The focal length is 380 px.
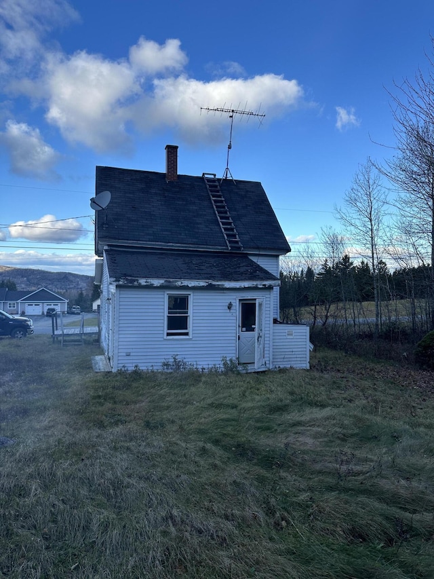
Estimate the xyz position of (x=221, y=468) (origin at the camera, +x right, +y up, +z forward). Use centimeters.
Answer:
(6, -238, 508)

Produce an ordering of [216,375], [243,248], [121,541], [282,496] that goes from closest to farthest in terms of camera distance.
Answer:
[121,541] → [282,496] → [216,375] → [243,248]

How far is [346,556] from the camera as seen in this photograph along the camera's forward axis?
11.0 ft

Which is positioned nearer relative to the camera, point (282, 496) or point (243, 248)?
point (282, 496)

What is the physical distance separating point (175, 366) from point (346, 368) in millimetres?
6486

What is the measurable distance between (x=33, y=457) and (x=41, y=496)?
1.13m

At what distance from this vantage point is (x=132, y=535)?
139 inches

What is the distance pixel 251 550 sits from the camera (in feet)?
11.1

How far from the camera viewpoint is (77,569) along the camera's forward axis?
10.3 feet

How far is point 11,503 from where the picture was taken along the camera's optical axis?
3.99 meters

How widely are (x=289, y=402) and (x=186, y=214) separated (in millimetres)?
9982

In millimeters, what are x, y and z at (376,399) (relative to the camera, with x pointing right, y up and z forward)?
(4001, -2764, 9570)

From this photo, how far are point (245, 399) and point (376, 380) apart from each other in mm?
5697

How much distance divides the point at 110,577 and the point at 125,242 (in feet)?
38.6

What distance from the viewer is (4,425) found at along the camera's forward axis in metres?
6.59

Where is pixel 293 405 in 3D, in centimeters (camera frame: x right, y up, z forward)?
(168, -255, 835)

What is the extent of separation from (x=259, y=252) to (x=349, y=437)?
1010 cm

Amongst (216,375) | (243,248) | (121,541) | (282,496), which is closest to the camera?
(121,541)

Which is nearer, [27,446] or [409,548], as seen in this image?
[409,548]

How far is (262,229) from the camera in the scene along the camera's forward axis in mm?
16625

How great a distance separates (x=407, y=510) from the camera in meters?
4.23

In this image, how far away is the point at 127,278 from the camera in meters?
10.9
